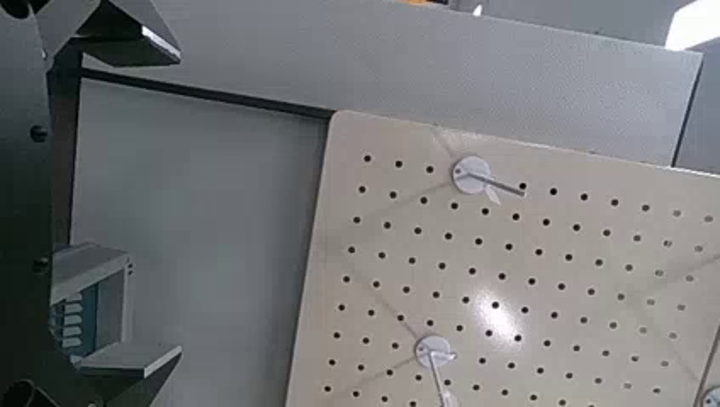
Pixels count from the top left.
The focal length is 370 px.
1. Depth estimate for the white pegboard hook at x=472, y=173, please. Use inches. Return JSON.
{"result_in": 13.2}
